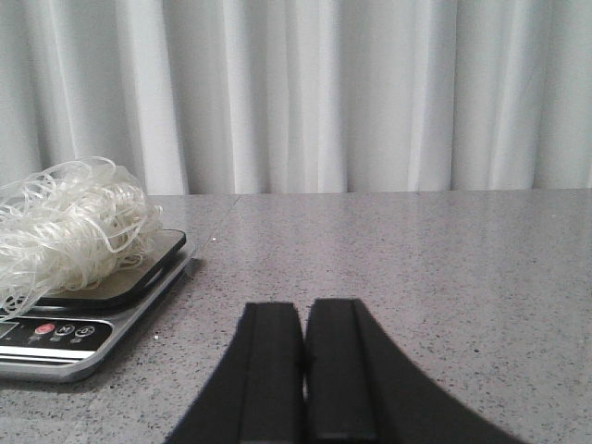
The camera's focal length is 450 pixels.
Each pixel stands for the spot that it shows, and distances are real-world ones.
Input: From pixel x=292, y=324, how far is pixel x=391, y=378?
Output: 0.026 m
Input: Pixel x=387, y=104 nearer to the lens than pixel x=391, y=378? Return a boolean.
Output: False
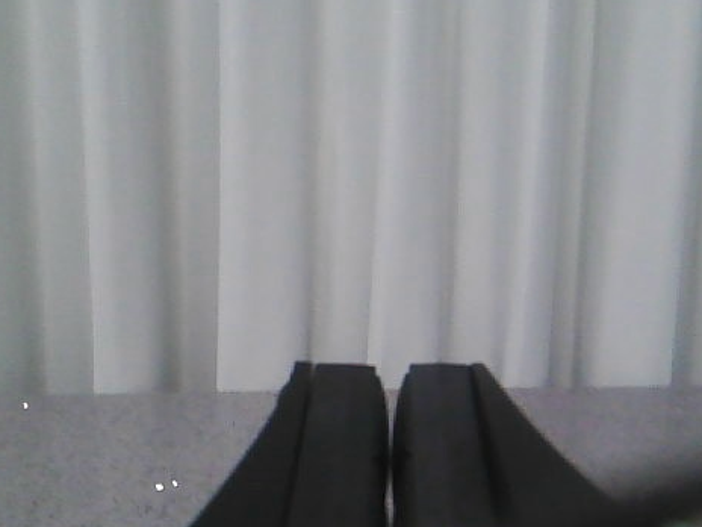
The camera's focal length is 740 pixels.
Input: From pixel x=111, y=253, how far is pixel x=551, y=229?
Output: 0.441 m
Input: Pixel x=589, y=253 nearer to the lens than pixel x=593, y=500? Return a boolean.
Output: False
